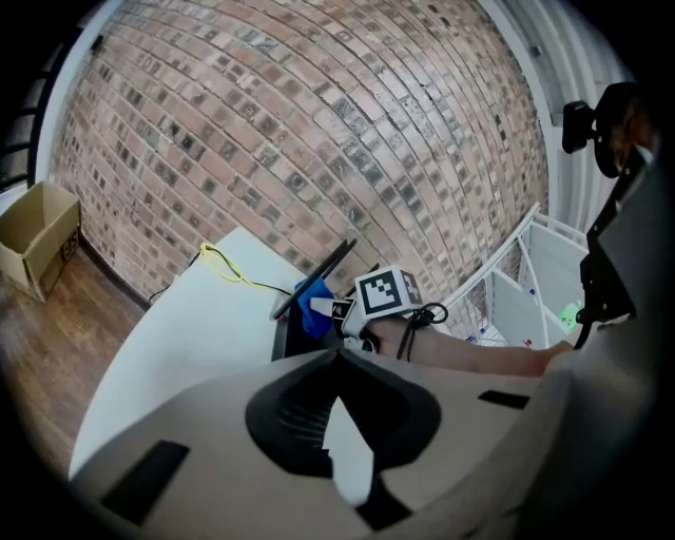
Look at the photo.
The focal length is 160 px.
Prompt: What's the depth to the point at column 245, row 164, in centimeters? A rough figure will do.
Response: Approximately 37cm.

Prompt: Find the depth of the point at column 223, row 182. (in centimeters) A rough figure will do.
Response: Its depth is about 38cm.

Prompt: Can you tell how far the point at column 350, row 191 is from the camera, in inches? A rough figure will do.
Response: 18in.

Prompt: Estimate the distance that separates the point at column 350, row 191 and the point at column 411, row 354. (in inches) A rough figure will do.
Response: 18in or so.

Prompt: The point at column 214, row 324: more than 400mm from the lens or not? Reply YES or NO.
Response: NO

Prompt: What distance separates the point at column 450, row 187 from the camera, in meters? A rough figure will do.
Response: It's about 0.50m away.

